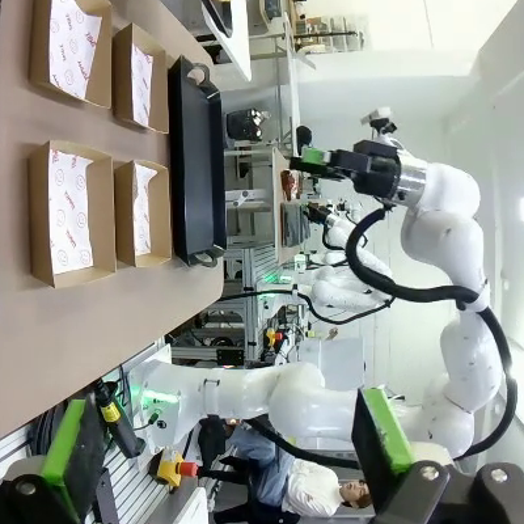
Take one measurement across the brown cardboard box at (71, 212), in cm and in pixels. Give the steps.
True size ≈ 15.7 cm
Opposite edges: (70, 142), (74, 284)
Size in pixels = √((74 − 70)² + (284 − 142)²) = 142 px
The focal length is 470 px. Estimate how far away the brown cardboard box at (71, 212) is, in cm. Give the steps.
Depth = focal length × true size / size in pixels = 470 × 15.7 / 142 = 52.0 cm
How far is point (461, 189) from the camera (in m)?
0.740
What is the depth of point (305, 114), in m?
4.749
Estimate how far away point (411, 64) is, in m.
4.011
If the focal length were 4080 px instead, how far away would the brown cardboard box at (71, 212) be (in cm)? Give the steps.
Depth = focal length × true size / size in pixels = 4080 × 15.7 / 142 = 451.1 cm
